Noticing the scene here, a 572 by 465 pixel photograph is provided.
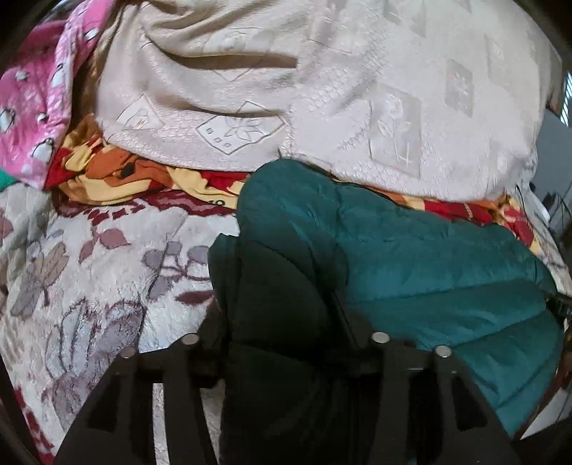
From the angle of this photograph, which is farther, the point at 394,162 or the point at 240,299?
the point at 394,162

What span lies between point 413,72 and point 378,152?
22.1cm

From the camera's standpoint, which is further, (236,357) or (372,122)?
(372,122)

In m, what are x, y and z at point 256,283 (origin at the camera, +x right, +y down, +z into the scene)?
(-0.013, 0.018, 0.092)

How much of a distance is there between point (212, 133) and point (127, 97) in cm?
22.8

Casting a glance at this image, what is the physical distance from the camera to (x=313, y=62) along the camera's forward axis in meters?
0.271

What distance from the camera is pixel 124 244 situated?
0.186 meters

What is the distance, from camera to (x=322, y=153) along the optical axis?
0.977 feet

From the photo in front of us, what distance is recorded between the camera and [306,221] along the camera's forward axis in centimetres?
13.1

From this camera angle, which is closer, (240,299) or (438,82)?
(240,299)

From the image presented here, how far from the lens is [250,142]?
301 millimetres

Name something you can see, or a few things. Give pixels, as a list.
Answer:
- leaf-print blanket (89, 268)

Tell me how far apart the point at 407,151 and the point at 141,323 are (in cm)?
43.9

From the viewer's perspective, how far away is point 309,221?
131 mm

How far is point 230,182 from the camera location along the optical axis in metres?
0.270

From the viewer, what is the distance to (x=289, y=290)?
0.092 m

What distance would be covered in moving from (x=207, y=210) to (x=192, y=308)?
0.129 metres

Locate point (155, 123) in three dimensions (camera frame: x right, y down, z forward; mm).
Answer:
(-230, -206, 296)
